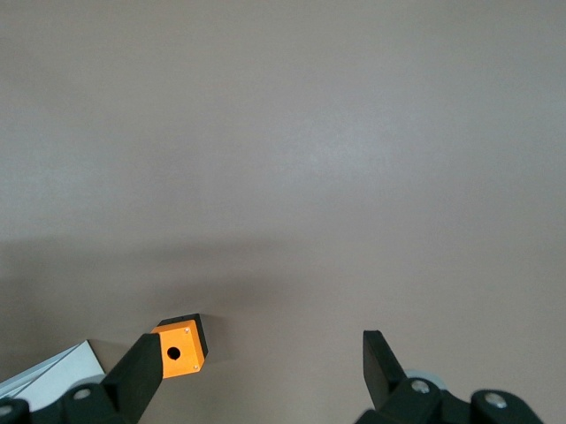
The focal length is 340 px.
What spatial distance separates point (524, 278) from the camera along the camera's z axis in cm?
60.6

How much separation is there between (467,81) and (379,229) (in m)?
0.292

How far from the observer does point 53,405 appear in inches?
4.07

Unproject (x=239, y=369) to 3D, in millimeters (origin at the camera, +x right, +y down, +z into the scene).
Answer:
(-84, 287, 624)

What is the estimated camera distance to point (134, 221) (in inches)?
23.74

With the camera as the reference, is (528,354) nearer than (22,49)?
No

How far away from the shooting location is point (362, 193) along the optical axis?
596 millimetres

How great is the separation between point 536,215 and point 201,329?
0.626 m

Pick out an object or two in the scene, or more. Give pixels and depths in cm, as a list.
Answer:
- orange cube [180, 348]: 55.4 cm

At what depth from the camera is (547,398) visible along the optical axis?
0.623 metres

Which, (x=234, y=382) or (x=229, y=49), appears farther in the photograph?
(x=234, y=382)

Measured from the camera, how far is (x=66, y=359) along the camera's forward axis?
0.547m

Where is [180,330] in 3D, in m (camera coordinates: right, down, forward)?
(-0.169, 0.191, 0.553)

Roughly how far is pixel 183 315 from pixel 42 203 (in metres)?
0.319

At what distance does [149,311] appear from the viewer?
24.24 inches

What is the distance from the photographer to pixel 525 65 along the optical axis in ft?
1.887

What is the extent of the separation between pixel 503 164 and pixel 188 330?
23.77 inches
